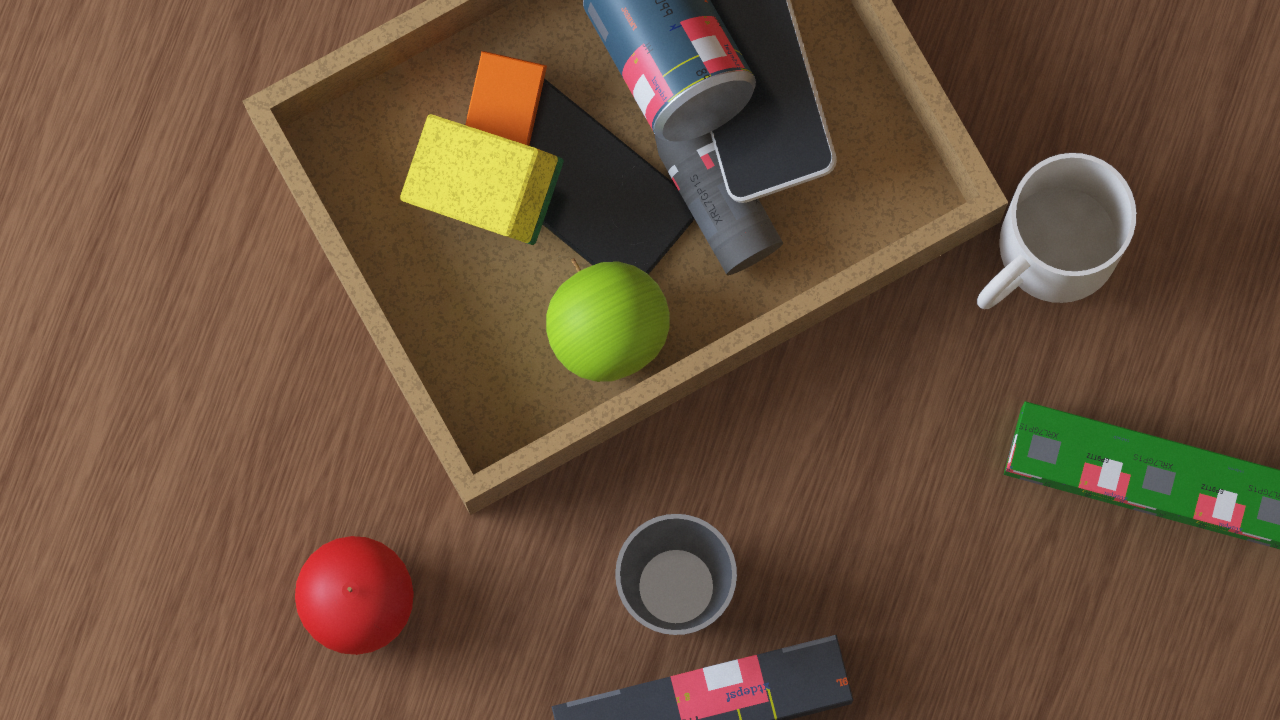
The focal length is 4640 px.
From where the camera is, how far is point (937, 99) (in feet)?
9.858

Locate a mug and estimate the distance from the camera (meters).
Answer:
(1063,230), 3.064 meters

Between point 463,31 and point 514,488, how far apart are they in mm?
309

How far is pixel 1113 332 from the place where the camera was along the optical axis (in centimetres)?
305.8

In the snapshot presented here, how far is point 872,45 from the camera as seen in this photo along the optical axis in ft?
10.117

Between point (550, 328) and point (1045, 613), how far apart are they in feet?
1.226

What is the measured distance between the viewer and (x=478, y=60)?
10.120ft

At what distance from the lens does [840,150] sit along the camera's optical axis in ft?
10.084

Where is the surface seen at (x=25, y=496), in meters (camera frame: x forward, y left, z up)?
(3.049, 0.404, -0.090)

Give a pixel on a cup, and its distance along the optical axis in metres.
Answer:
(676, 574), 3.034 metres

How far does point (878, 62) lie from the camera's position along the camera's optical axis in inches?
121.34

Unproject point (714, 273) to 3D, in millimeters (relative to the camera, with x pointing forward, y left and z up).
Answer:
(3063, -49, 57)

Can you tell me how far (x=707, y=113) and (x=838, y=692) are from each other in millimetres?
383

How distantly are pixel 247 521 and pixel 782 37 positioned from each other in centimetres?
47.3

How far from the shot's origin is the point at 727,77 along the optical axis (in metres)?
2.968

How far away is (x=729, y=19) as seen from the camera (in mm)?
3045
